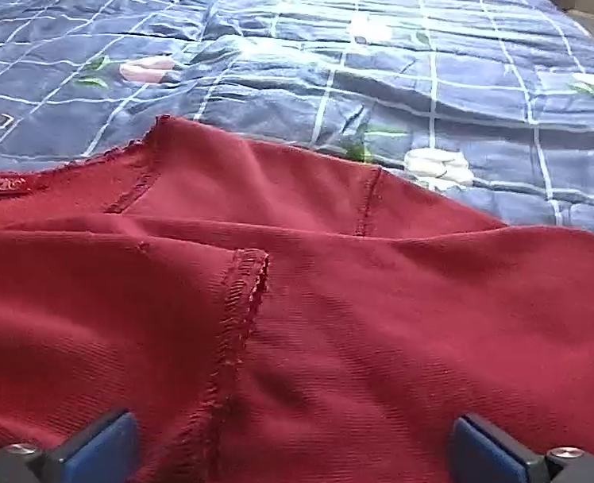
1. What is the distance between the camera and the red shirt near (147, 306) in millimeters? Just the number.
183
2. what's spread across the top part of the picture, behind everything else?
a blue bedspread with white lines and flowers
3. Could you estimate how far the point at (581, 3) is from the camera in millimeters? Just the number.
1294
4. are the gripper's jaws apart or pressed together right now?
the jaws are apart.
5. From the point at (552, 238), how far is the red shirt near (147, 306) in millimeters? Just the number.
155
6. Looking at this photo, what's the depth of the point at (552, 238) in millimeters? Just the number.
221
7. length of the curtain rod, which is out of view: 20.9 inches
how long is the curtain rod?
the curtain rod is 20.9 inches long.
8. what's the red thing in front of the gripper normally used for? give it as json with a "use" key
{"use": "wearing as clothing"}
